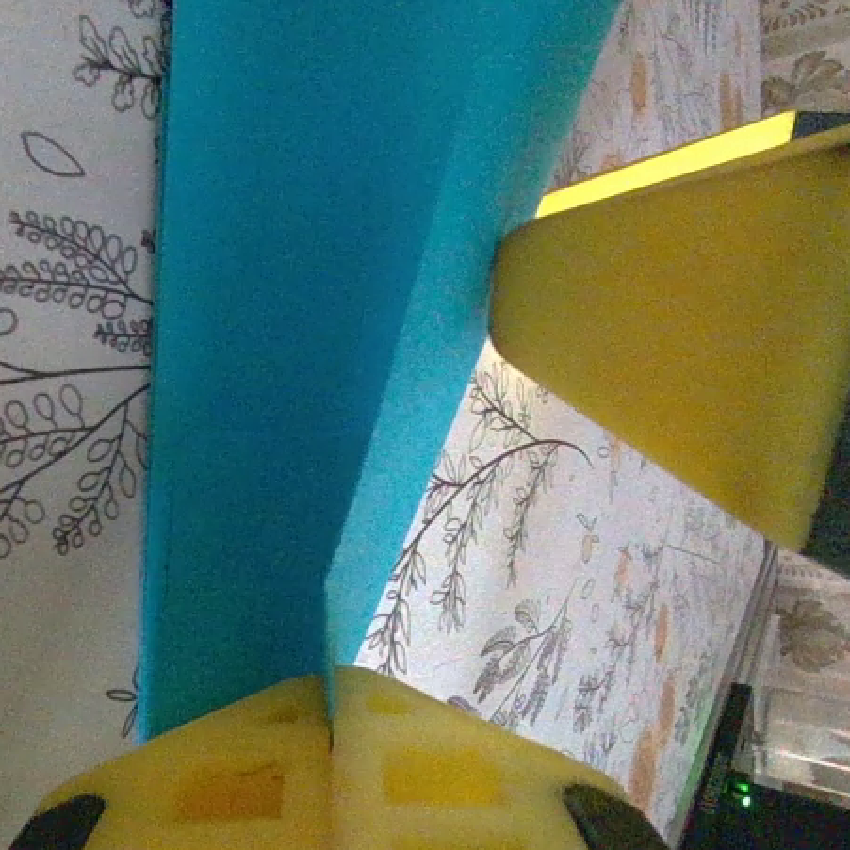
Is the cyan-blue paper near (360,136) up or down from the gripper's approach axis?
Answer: up
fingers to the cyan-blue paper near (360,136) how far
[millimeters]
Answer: 71 mm
